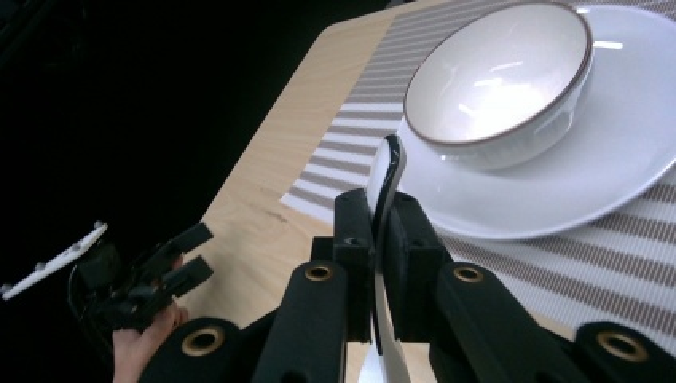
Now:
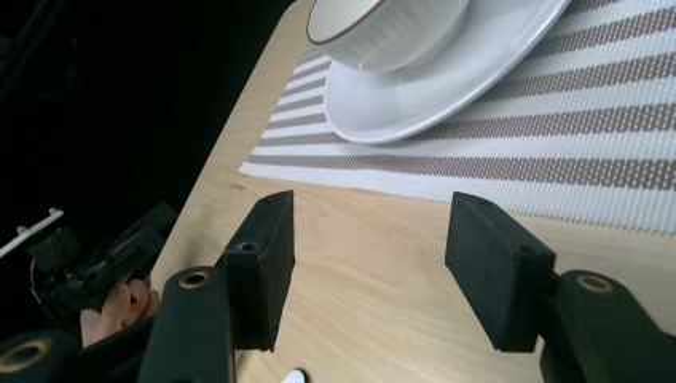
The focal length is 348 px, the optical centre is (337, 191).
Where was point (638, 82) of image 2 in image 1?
out of view
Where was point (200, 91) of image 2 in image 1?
[207, 80]
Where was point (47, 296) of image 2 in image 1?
[89, 312]
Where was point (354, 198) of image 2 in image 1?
hidden
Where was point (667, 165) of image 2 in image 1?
out of view
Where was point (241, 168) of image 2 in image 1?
[282, 198]
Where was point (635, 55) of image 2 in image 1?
out of view
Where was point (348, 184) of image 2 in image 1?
hidden
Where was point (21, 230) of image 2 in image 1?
[73, 252]
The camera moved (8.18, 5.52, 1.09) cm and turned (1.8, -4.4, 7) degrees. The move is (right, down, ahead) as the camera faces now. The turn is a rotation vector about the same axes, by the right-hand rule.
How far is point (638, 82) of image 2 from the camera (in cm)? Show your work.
In image 1: out of view, so can't triangulate
Estimated depth ≈ 13.3 cm
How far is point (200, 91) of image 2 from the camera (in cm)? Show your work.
In image 1: (207, 80)
Lens distortion: small
Without the rotation = (207, 80) rotated by (-1.8, 4.4, -7) degrees = (226, 109)
Parallax in x = 226 − 200 = 26 px
Pixels from centre = 226 − 337 = -111 px
Depth = (focal length × move right − pixels from centre × move ahead) / parallax = (348 × 8.18 − (-111) × 1.09) / 26 = (2846.64 − (-120.99)) / 26 = 2967.63 / 26 = 114.1 cm
